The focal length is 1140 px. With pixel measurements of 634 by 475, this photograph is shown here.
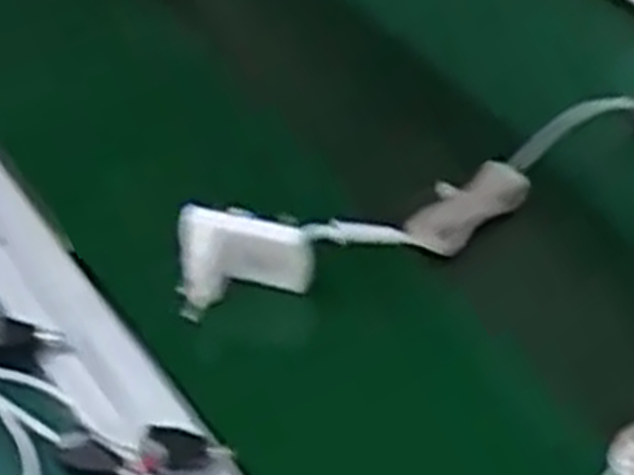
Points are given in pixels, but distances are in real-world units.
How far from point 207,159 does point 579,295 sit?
0.519 m

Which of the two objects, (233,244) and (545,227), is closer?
(233,244)

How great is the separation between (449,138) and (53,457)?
70.8 cm

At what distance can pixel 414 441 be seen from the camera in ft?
2.062

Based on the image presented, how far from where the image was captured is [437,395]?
60.8cm

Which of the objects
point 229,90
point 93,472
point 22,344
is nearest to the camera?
point 93,472

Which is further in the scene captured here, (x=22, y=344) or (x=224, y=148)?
(x=224, y=148)

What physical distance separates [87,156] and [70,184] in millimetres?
31

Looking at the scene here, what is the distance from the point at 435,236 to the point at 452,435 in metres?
0.115

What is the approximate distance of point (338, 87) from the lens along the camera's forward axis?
3.434ft

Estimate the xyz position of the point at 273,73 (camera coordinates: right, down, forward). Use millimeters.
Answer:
(-37, -144, 1011)

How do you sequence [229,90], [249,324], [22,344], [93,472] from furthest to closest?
[229,90], [249,324], [22,344], [93,472]

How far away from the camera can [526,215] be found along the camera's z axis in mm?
608

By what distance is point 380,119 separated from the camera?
1.086m

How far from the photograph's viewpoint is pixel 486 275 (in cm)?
59.3

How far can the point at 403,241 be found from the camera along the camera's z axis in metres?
0.567

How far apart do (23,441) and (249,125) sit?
0.586m

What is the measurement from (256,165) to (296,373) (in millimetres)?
497

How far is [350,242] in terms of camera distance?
561mm

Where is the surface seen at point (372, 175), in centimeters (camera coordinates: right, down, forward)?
(5.6, -6.2, 114.0)

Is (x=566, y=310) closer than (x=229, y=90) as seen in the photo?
Yes

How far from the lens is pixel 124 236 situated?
1035mm

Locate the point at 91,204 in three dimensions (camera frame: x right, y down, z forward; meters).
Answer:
(-0.199, -0.029, 1.027)
